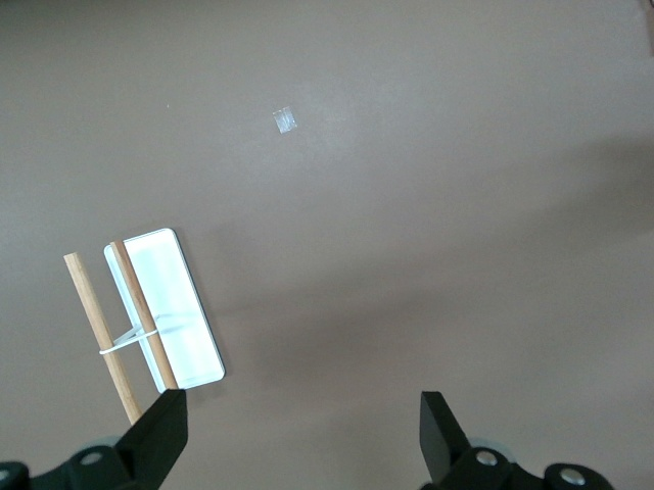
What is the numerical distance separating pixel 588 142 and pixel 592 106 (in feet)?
0.156

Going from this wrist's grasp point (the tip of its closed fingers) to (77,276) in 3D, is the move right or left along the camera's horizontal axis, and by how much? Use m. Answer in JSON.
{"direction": "left", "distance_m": 0.275}

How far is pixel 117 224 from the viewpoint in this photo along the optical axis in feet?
1.851

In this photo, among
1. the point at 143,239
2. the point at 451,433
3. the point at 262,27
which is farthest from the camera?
the point at 143,239

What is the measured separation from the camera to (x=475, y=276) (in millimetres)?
572

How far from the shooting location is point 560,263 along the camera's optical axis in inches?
22.36

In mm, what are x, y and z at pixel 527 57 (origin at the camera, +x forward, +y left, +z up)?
(527, -265, 258)

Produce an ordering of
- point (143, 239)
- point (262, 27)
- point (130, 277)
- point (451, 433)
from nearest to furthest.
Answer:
1. point (451, 433)
2. point (130, 277)
3. point (262, 27)
4. point (143, 239)

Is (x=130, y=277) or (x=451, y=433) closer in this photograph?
(x=451, y=433)

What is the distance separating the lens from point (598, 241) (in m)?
0.563

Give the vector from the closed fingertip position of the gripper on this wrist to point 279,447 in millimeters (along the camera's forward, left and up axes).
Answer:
(451, 69, -248)

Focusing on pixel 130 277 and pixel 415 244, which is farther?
pixel 415 244

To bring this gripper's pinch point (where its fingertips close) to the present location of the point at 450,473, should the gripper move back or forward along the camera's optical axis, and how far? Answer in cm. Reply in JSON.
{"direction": "back", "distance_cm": 6.5}

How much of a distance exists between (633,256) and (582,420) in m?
0.260

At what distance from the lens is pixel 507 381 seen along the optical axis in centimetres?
59.5

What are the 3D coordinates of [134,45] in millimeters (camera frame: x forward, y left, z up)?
(528, 264, 275)

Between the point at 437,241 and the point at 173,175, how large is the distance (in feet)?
1.264

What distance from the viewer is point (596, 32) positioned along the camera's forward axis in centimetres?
52.1

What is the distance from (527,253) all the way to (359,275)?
0.244 meters

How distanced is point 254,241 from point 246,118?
170 mm

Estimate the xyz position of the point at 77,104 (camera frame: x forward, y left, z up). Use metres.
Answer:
(0.540, 0.348, 0.200)

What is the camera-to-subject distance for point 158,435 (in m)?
0.126

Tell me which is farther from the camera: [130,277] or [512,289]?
[512,289]

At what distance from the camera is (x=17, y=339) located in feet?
1.939

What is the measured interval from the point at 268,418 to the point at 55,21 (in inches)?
24.83

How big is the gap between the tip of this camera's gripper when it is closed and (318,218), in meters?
0.411

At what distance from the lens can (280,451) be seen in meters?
0.616
